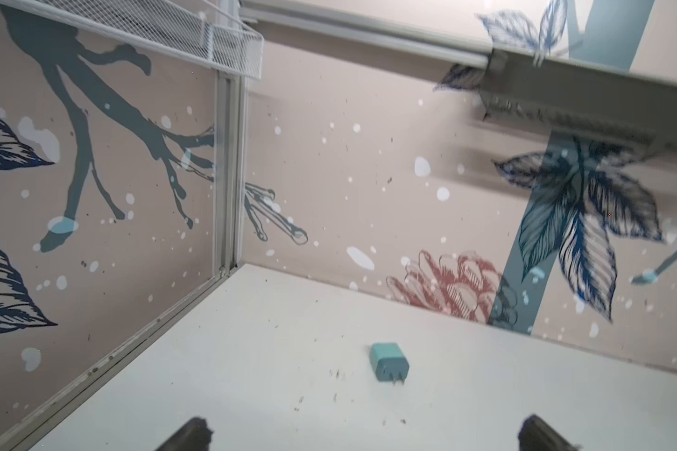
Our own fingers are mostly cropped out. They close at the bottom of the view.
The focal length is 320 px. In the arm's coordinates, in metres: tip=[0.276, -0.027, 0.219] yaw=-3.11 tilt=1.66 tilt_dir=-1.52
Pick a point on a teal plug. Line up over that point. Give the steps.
Teal plug: pixel (390, 366)
Where the gripper would land: below the picture
Error right in the picture ≈ 0.080 m
Error up in the picture ≈ 0.264 m
Picture right, in the arm's axes = (cos(yaw), sin(yaw)) = (cos(-3.11), sin(-3.11)) = (-1.000, -0.032)
Picture up, in the arm's axes = (-sin(yaw), cos(yaw)) = (0.032, -1.000)
Move = error right * picture right + error up * picture up = 0.080 * (-1.000, -0.032) + 0.264 * (0.032, -1.000) = (-0.072, -0.267) m
Goal = tip + move = (0.276, -0.027) + (-0.072, -0.267) = (0.204, -0.294) m
Distance to move = sqrt((-0.072)^2 + (-0.267)^2) = 0.277 m
Lined up before moving (within 0.02 m)? 0.277 >= 0.02, so no
